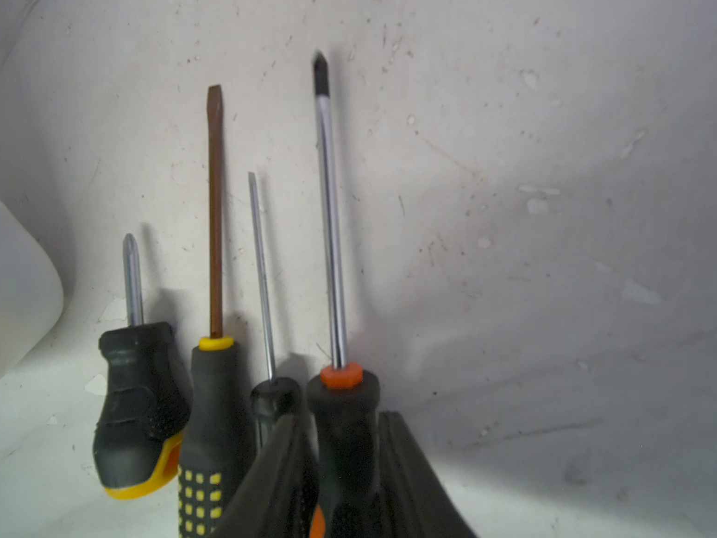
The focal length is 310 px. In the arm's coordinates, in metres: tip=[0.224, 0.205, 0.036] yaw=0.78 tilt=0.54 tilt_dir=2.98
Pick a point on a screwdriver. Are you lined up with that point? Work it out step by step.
Screwdriver: at (136, 444)
Going straight down, the gripper lands at: (360, 397)
Offset right in the image ≈ -0.080 m
Offset up in the image ≈ -0.018 m
Image right, in the arm's axes = (cos(yaw), sin(yaw)) = (cos(0.78), sin(0.78)) = (0.711, 0.703)
Image up, in the arm's axes = (-sin(yaw), cos(yaw)) = (-0.703, 0.711)
Move = offset right · image right + offset up · image up = -0.080 · (0.711, 0.703) + (-0.018) · (-0.703, 0.711) = (-0.044, -0.069) m
Goal = tip + move = (0.224, 0.205) + (-0.044, -0.069) = (0.180, 0.136) m
Distance to move = √((-0.044)² + (-0.069)²) = 0.082 m
Lined up (within 0.02 m)? 0.082 ≥ 0.02, so no
